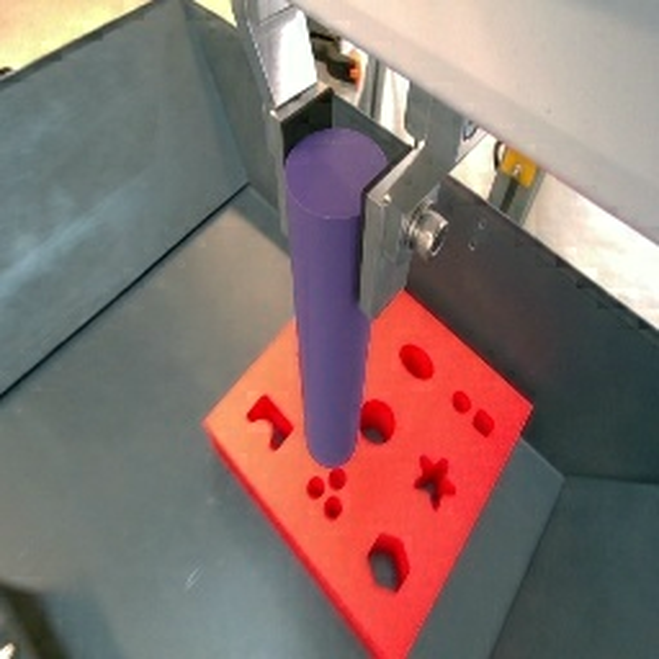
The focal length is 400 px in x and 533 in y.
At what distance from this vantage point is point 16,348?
0.45 m

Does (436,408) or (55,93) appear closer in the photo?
(436,408)

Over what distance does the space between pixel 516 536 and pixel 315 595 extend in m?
0.20

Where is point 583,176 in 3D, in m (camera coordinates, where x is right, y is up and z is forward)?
(0.044, 0.019, 0.067)

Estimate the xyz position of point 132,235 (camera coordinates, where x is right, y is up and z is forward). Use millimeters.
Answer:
(-241, 89, 508)

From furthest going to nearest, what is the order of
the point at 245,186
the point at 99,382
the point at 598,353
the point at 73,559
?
1. the point at 245,186
2. the point at 99,382
3. the point at 73,559
4. the point at 598,353

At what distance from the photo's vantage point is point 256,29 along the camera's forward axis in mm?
117

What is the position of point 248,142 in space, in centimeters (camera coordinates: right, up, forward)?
(-10.3, 19.6, 56.1)

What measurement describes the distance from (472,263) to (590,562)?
0.22m

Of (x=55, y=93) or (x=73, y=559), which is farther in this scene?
(x=55, y=93)

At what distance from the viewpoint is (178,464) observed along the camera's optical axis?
416 millimetres

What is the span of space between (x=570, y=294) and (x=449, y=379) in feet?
0.41

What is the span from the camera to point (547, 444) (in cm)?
41.9

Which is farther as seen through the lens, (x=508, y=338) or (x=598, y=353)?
(x=508, y=338)

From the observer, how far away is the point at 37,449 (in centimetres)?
41.8

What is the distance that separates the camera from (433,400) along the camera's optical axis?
15.68 inches

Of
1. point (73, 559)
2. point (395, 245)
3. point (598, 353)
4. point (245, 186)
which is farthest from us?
point (245, 186)

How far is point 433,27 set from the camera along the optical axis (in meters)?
0.07

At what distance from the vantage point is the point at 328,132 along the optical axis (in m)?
0.14

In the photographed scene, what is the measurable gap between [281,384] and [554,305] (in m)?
0.26

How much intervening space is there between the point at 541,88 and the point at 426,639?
37.8 cm

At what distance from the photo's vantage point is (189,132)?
1.791 ft

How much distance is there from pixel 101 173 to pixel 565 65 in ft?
1.77
